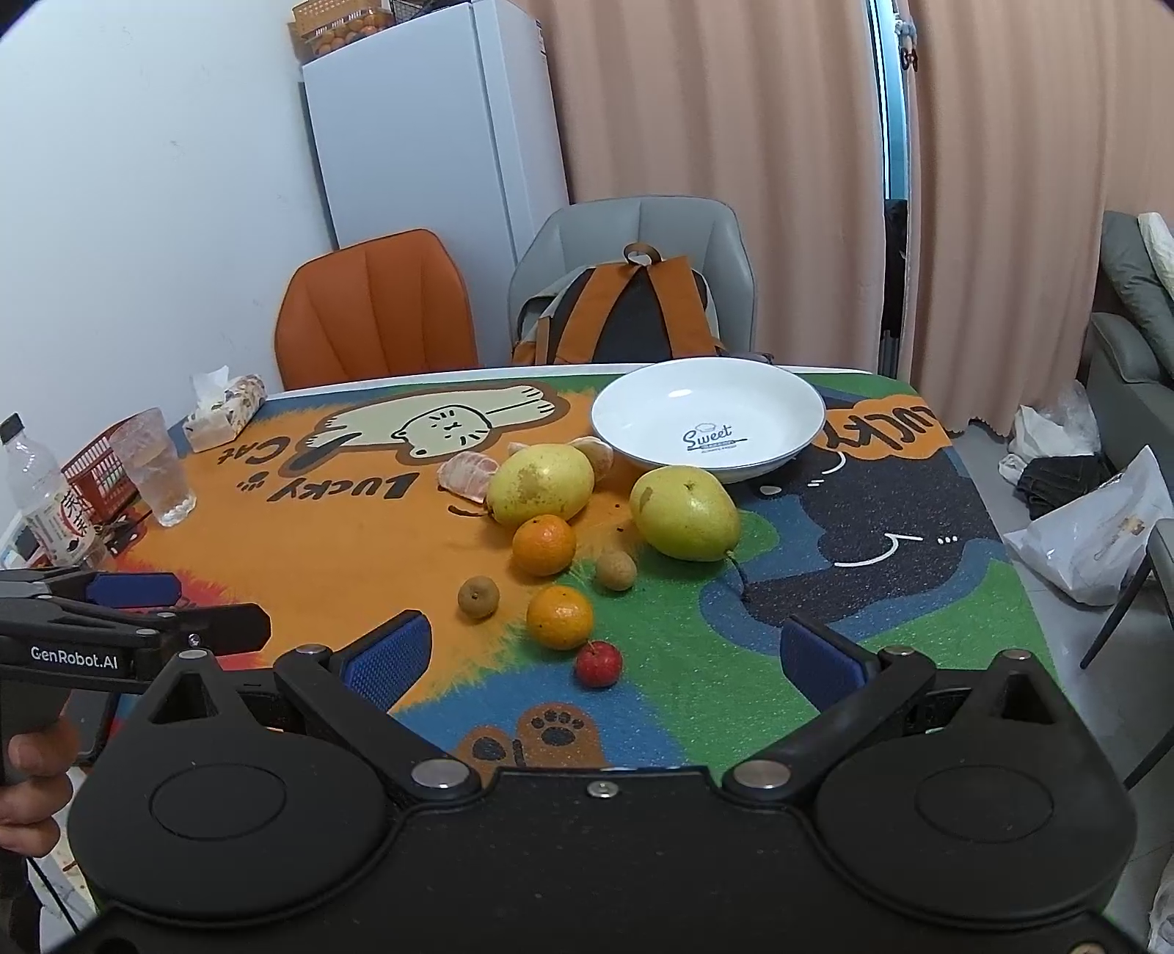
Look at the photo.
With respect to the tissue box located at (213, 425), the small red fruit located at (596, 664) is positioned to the right in the frame.
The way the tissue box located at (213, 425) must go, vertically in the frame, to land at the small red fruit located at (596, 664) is down.
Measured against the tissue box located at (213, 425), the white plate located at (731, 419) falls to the right in the image.
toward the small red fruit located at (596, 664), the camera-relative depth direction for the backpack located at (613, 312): closer
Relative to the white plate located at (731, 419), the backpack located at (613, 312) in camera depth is farther.
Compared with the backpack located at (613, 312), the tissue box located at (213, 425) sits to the left in the photo.
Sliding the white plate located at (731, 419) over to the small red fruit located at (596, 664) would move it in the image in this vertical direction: down.
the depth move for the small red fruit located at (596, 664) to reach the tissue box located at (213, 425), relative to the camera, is farther
